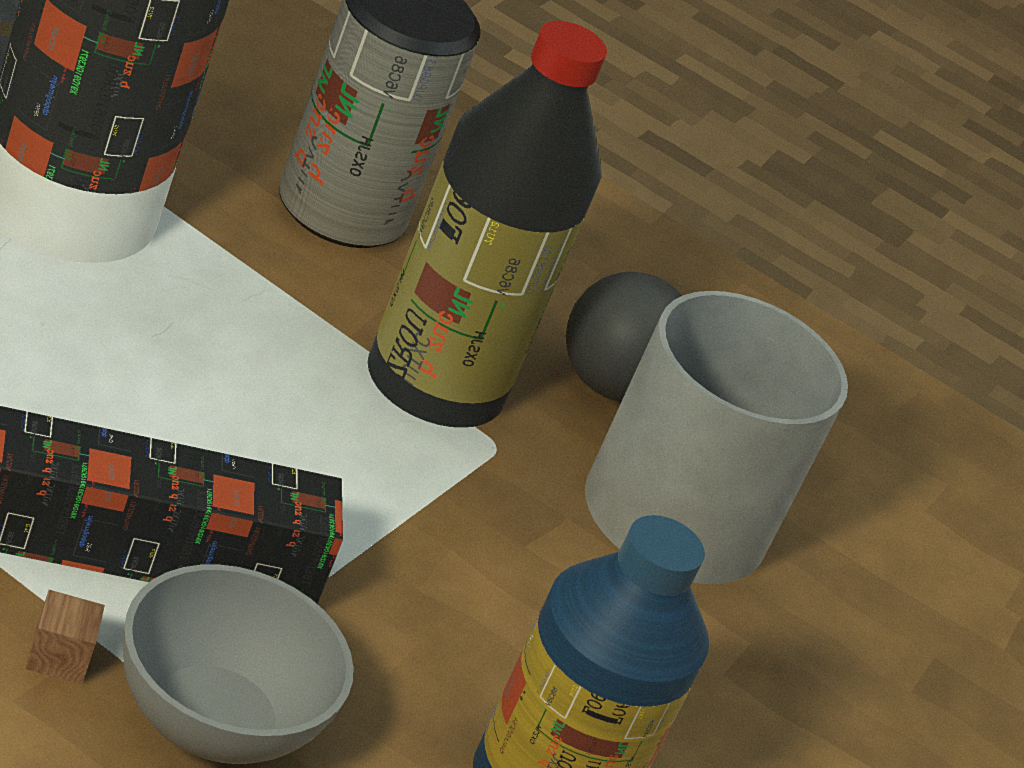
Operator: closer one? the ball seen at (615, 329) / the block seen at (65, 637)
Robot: The block is nearer the lens.
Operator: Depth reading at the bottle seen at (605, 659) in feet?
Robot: It's about 3.6 ft away.
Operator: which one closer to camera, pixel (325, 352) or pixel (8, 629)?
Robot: Pixel (8, 629) is closer.
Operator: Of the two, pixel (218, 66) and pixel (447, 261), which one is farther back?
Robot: Pixel (218, 66) is further away.
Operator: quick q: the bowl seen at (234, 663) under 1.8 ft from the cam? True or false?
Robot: False.
